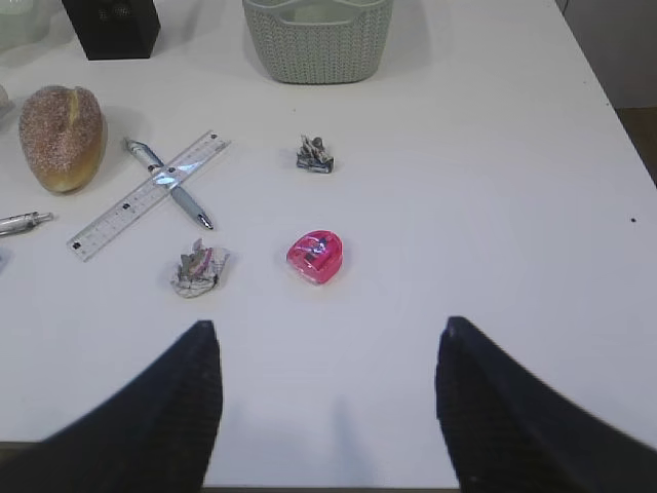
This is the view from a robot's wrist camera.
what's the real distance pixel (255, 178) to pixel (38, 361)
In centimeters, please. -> 21.8 centimeters or so.
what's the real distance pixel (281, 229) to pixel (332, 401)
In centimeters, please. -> 14.9 centimeters or so.
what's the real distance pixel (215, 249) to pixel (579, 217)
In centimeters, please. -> 29.6 centimeters or so.
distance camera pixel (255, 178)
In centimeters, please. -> Maybe 45.7 centimeters.
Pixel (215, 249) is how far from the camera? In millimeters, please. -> Pixel (215, 249) sits about 389 millimeters away.
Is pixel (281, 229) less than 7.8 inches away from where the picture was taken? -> No
